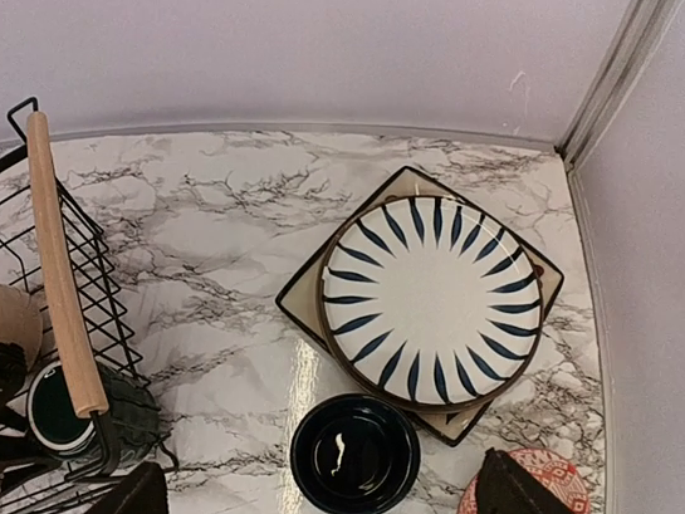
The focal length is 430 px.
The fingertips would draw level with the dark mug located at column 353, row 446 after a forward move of 17.6 centimeters.
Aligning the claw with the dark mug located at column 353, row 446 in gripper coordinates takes 3.3 centimeters to the right and 19.3 centimeters down.
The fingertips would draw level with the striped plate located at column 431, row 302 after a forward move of 26.4 centimeters.
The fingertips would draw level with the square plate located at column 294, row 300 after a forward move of 28.0 centimeters.
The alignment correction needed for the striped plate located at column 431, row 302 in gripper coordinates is 10.6 centimeters to the right and 10.6 centimeters down.
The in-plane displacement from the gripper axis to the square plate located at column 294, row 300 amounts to 1.7 centimeters to the left and 11.3 centimeters down.
